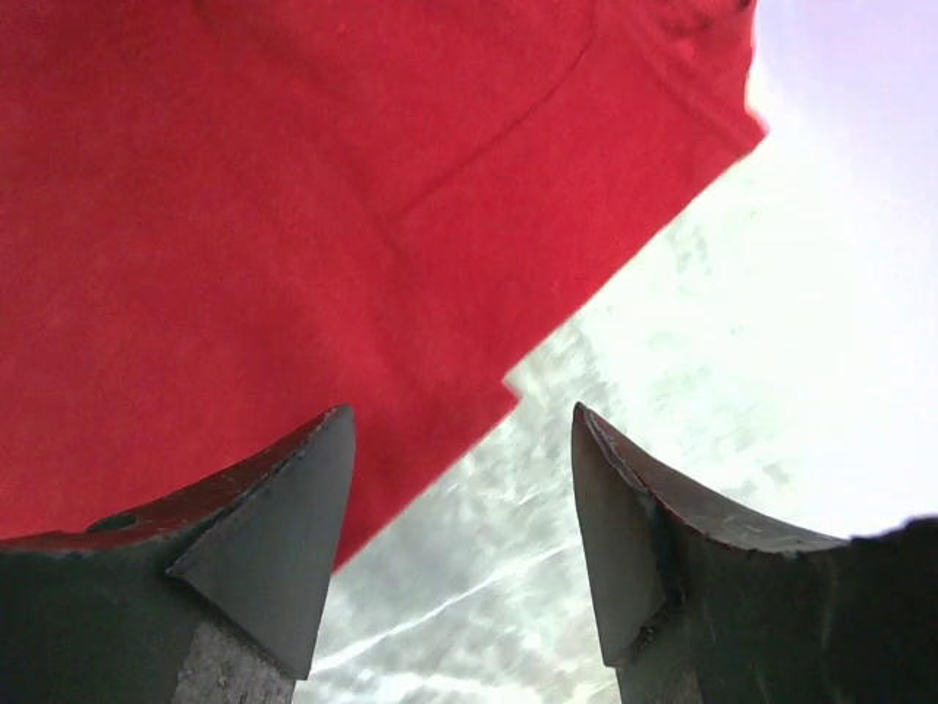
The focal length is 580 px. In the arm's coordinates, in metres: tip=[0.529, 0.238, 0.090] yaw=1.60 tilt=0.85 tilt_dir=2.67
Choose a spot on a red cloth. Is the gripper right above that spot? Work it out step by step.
Red cloth: pixel (279, 211)
Where the gripper would land: (381, 377)
Error right in the image: about -0.032 m
Error up in the image: about 0.056 m
Image right, in the arm's axes = (cos(yaw), sin(yaw)) = (cos(1.60), sin(1.60)) = (-0.029, 1.000)
Image up, in the arm's axes = (-sin(yaw), cos(yaw)) = (-1.000, -0.029)
Move = error right * image right + error up * image up = -0.032 * (-0.029, 1.000) + 0.056 * (-1.000, -0.029) = (-0.055, -0.034) m
Target = tip + move = (0.529, 0.238) + (-0.055, -0.034) = (0.474, 0.204) m
Distance to move = sqrt((-0.055)^2 + (-0.034)^2) = 0.065 m
Lined up (within 0.02 m)? 0.065 >= 0.02, so no
